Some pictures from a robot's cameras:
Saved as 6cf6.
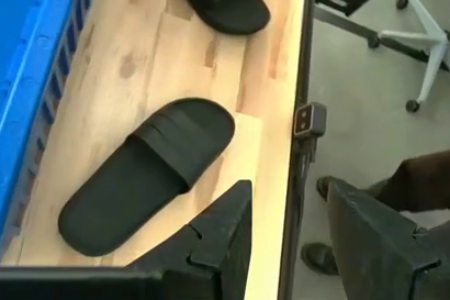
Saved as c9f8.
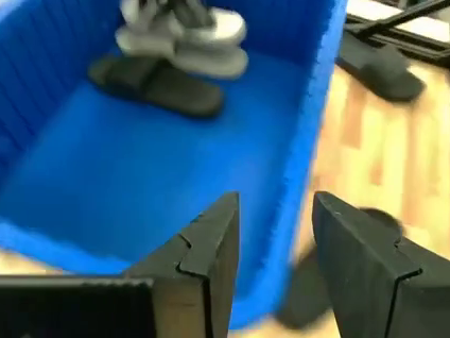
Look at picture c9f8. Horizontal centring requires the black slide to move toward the right.
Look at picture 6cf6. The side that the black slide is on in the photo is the left.
